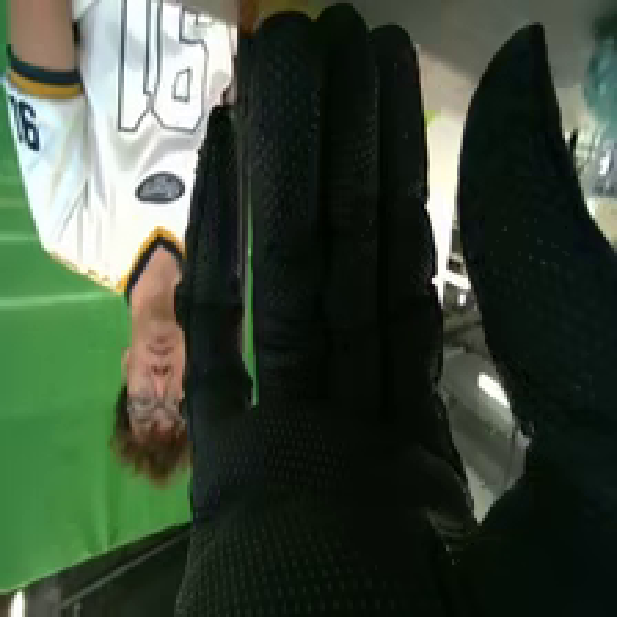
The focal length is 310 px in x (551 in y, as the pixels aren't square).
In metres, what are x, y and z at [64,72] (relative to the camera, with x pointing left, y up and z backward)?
(0.421, 0.224, -0.526)

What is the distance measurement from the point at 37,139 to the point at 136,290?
0.229m

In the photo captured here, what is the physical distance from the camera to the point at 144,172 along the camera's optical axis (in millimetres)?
631

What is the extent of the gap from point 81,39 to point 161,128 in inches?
5.67

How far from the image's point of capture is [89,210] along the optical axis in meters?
0.620

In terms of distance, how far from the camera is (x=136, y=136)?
60.3 cm

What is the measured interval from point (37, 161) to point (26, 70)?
87 mm

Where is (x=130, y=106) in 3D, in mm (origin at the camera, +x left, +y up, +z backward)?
(343, 214, -586)

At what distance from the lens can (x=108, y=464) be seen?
1410 millimetres

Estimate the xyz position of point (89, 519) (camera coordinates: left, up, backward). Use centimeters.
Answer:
(100.0, -54.0, -138.9)

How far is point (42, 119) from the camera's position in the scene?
0.529 m

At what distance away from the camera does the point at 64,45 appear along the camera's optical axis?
20.41 inches

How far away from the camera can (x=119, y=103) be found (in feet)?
1.895

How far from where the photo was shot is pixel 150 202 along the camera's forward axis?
65.2 cm

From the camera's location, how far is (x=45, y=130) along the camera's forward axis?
0.536m
